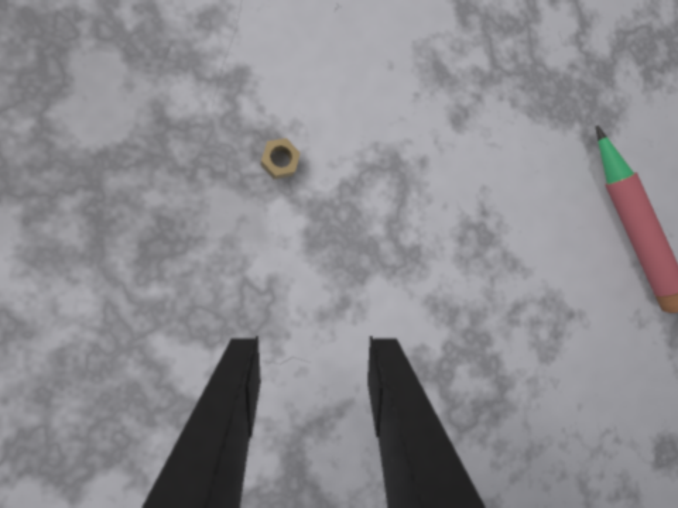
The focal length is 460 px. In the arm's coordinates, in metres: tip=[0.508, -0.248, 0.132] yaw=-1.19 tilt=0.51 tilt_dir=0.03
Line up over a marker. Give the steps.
Marker: pixel (644, 230)
Going straight down, the gripper lands at: (291, 341)
Error right in the image ≈ 0.148 m
Error up in the image ≈ 0.044 m
Image right, in the arm's axes = (cos(yaw), sin(yaw)) = (cos(-1.19), sin(-1.19)) = (0.372, -0.928)
Image up, in the arm's axes = (-sin(yaw), cos(yaw)) = (0.928, 0.372)
Move = error right * image right + error up * image up = 0.148 * (0.372, -0.928) + 0.044 * (0.928, 0.372) = (0.096, -0.121) m
Goal = tip + move = (0.508, -0.248) + (0.096, -0.121) = (0.604, -0.369) m
Length of the move = sqrt(0.096^2 + (-0.121)^2) = 0.154 m
Lined up to begin with (within 0.02 m)? 0.154 >= 0.02, so no
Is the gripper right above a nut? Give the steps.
Nut: pixel (286, 148)
Going straight down, the gripper lands at: (291, 341)
Error right in the image ≈ -0.003 m
Error up in the image ≈ 0.071 m
Image right, in the arm's axes = (cos(yaw), sin(yaw)) = (cos(-1.19), sin(-1.19)) = (0.372, -0.928)
Image up, in the arm's axes = (-sin(yaw), cos(yaw)) = (0.928, 0.372)
Move = error right * image right + error up * image up = -0.003 * (0.372, -0.928) + 0.071 * (0.928, 0.372) = (0.065, 0.029) m
Goal = tip + move = (0.508, -0.248) + (0.065, 0.029) = (0.573, -0.219) m
Length of the move = sqrt(0.065^2 + 0.029^2) = 0.071 m
Lined up (within 0.02 m)? 0.071 >= 0.02, so no
